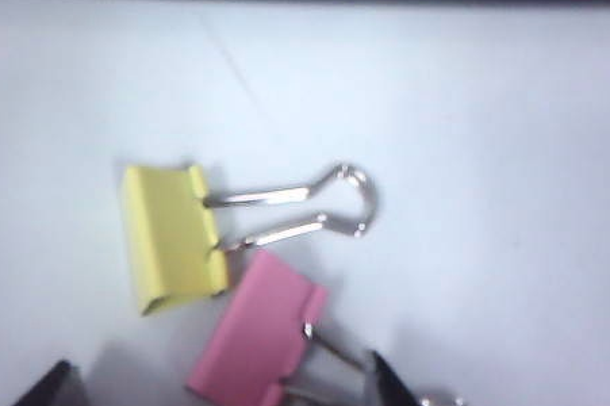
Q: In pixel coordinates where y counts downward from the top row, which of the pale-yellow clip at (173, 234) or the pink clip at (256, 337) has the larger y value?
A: the pink clip
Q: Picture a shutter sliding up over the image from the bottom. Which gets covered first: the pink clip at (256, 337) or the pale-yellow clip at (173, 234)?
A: the pink clip
